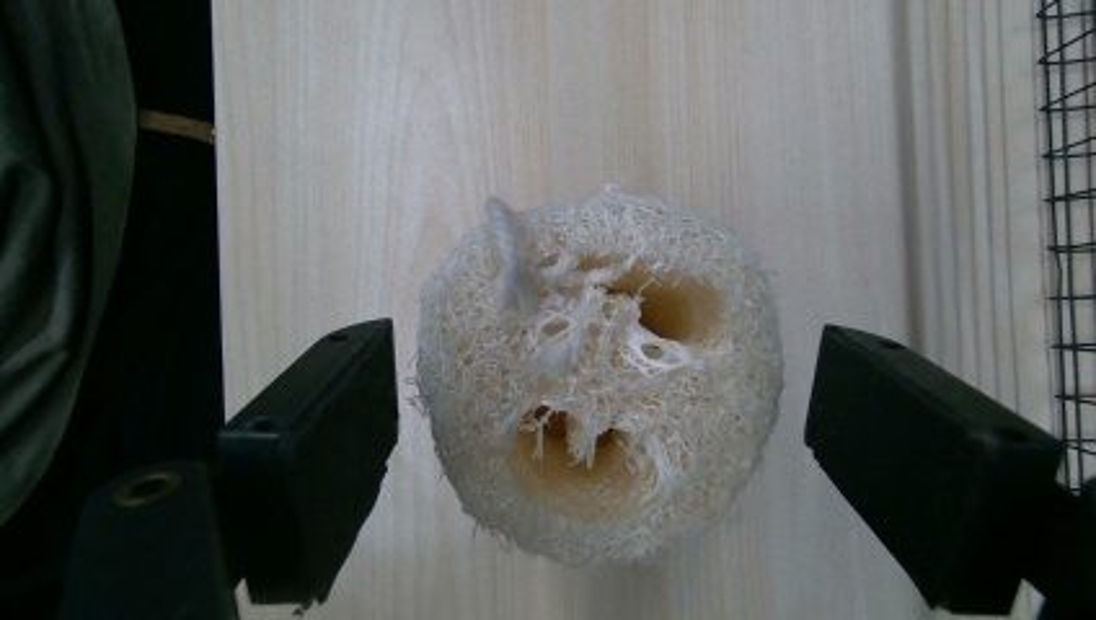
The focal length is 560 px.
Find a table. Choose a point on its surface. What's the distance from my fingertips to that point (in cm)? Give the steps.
Where the fingertips would meet: pixel (591, 342), depth ≈ 11.2 cm
Table: pixel (389, 127), depth ≈ 17.3 cm
Forward = object depth − fingertip depth = 17.3 − 11.2 = 6.1 cm
Right of the fingertips ≈ -5.8 cm
Down from the fingertips ≈ -6.3 cm
Total distance = √(forward² + right² + down²) = √(6.1² + (-5.8)² + (-6.3)²) = 10.5 cm
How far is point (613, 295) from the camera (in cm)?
8.9
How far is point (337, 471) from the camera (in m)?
0.075
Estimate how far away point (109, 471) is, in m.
0.265
